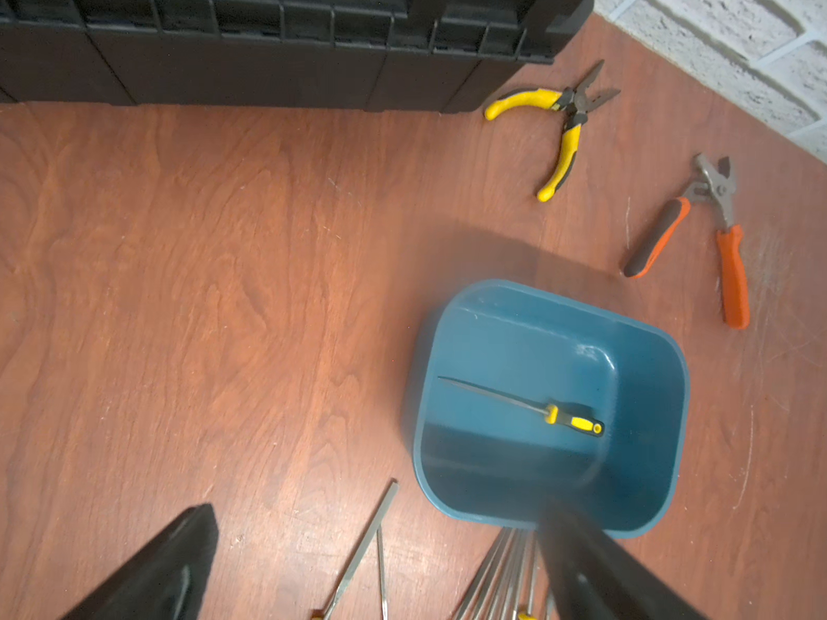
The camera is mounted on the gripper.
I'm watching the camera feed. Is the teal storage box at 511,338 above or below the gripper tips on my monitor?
The teal storage box at 511,338 appears above the gripper tips in the photo.
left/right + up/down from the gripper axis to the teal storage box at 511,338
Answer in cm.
The sideways and vertical offset from the gripper's axis to the teal storage box at 511,338 is 12 cm right and 8 cm down.
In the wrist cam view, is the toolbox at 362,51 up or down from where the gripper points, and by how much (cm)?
Relative to where the jaws point in the wrist view, the toolbox at 362,51 is 13 cm up.
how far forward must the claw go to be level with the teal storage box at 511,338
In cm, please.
In the pointing direction, the distance still to close between the jaws and the teal storage box is 22 cm.
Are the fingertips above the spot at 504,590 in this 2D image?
Yes.
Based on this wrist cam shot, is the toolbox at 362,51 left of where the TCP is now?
Yes
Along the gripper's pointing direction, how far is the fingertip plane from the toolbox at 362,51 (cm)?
The toolbox at 362,51 lies ahead of the gripper tips, along the gripper axis, by 20 cm.
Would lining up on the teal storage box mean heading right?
Yes
